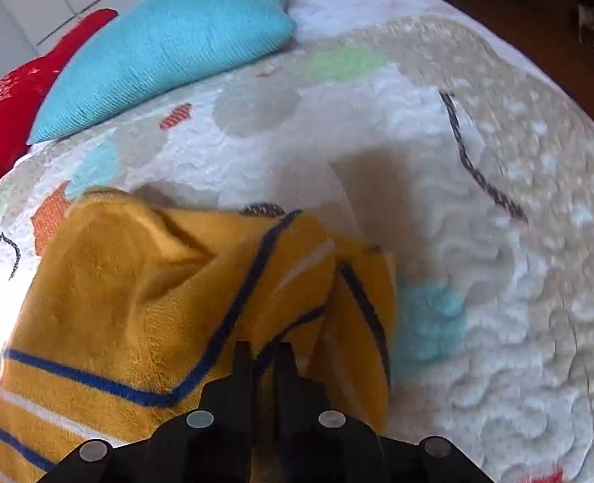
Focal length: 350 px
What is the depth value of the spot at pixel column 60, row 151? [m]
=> The camera is 0.429m from the spot at pixel column 60, row 151.
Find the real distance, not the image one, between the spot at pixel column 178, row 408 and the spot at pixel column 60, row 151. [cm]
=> 50.0cm or so.
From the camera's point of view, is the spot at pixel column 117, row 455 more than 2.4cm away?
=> yep
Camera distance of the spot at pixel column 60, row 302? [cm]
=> Maybe 14.7cm.
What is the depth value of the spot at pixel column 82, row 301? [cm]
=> Approximately 15.0cm.
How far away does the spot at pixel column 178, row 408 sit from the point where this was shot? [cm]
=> Maybe 10.3cm.
